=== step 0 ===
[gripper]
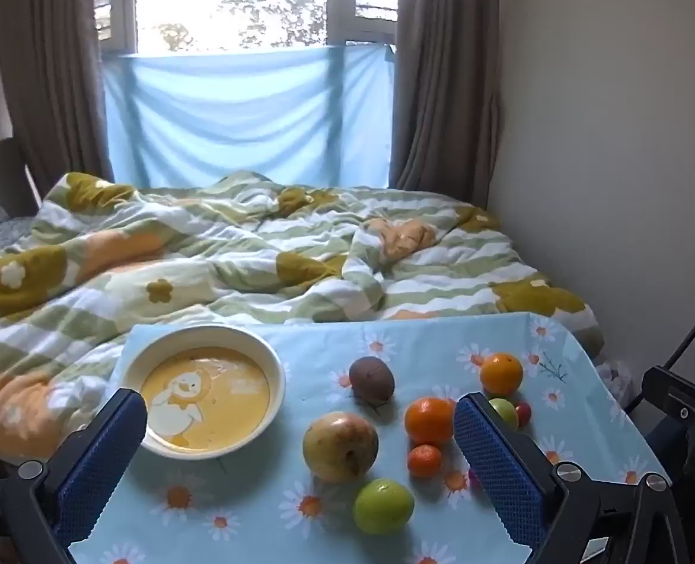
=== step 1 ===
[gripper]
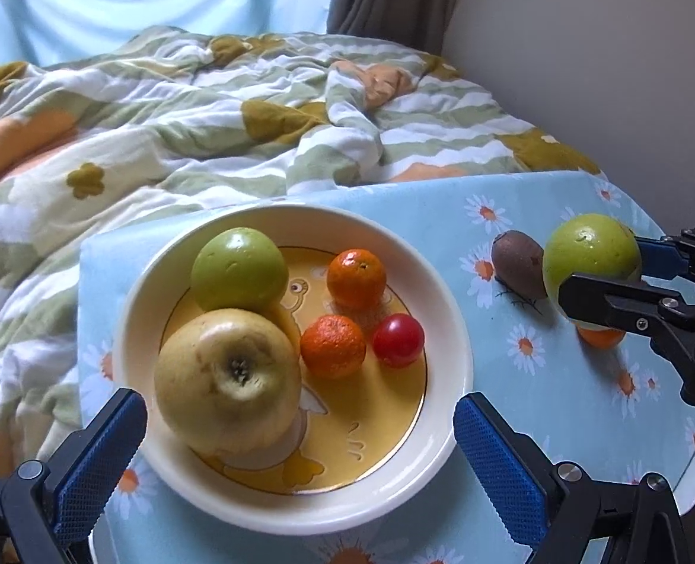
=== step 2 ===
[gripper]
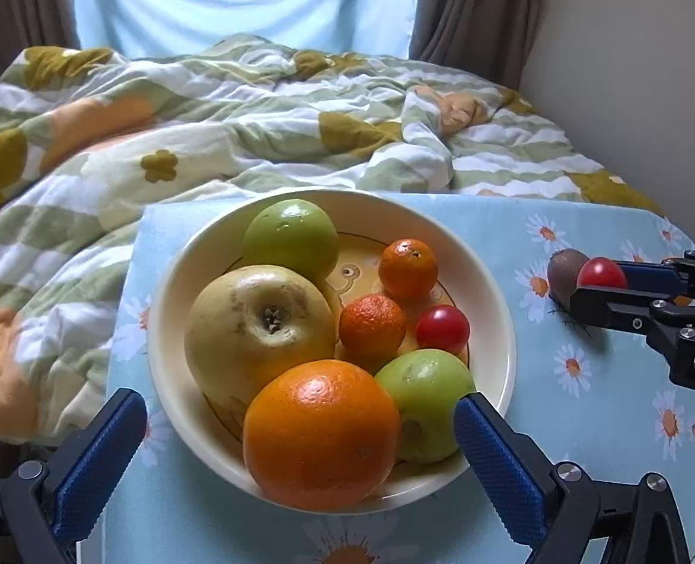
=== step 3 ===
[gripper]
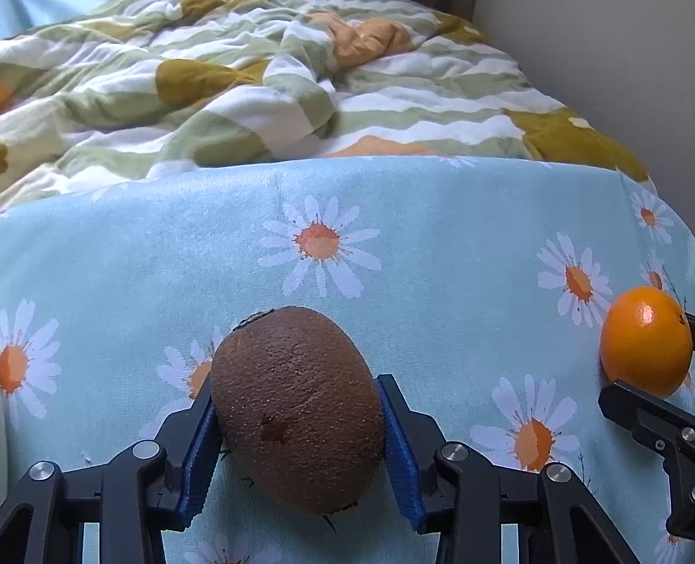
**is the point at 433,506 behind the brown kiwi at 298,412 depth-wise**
No.

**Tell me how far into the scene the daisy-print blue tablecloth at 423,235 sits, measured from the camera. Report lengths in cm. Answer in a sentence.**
From the viewpoint of this photo, the daisy-print blue tablecloth at 423,235 is 17 cm away.

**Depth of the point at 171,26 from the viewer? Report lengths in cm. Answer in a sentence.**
The z-distance from the camera to the point at 171,26 is 63 cm.

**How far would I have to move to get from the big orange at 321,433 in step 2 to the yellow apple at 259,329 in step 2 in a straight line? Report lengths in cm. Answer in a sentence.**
Between the big orange at 321,433 in step 2 and the yellow apple at 259,329 in step 2, the distance is 5 cm.

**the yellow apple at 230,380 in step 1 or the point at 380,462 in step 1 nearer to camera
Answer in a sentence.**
For the yellow apple at 230,380 in step 1 versus the point at 380,462 in step 1, closer to the camera is the yellow apple at 230,380 in step 1.

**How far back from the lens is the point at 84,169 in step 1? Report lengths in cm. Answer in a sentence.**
From where the picture was taken, the point at 84,169 in step 1 is about 46 cm away.

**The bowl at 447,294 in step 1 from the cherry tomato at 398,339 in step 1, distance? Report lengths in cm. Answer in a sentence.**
The cherry tomato at 398,339 in step 1 lies at a distance from the bowl at 447,294 in step 1 of about 5 cm.

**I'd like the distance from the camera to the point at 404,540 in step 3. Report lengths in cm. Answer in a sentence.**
The z-distance from the camera to the point at 404,540 in step 3 is 11 cm.

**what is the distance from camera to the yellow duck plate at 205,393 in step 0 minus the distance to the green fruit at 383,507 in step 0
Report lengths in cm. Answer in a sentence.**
From the viewpoint, the yellow duck plate at 205,393 in step 0 is farther than the green fruit at 383,507 in step 0 by approximately 13 cm.

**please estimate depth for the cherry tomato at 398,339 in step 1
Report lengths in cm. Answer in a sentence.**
Along the camera's viewing axis, the cherry tomato at 398,339 in step 1 is 20 cm out.

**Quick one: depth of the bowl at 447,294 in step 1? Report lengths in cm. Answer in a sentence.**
Along the camera's viewing axis, the bowl at 447,294 in step 1 is 22 cm out.

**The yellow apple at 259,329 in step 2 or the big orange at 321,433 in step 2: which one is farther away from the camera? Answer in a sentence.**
Out of the yellow apple at 259,329 in step 2 and the big orange at 321,433 in step 2, the one further from the camera is the yellow apple.

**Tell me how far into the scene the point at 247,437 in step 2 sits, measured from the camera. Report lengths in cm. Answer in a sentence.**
The depth of the point at 247,437 in step 2 is 11 cm.

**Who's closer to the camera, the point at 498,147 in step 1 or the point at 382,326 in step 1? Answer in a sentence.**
Between the point at 382,326 in step 1 and the point at 498,147 in step 1, the nearer to the camera turns out to be the point at 382,326 in step 1.

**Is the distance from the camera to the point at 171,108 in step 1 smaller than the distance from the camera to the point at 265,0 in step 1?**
Yes.

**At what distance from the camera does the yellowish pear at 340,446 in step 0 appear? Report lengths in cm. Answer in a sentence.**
As far as I can tell, the yellowish pear at 340,446 in step 0 is 30 cm from the camera.

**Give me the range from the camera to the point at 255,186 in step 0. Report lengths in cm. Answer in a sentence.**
Looking through the camera, the point at 255,186 in step 0 is about 131 cm away.

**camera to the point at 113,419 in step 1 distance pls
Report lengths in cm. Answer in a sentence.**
Looking through the camera, the point at 113,419 in step 1 is about 8 cm away.

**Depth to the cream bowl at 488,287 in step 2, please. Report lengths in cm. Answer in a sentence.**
The z-distance from the camera to the cream bowl at 488,287 in step 2 is 21 cm.

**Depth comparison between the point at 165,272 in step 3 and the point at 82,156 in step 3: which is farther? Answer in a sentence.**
Of the point at 165,272 in step 3 and the point at 82,156 in step 3, the one sitting further away is the point at 82,156 in step 3.

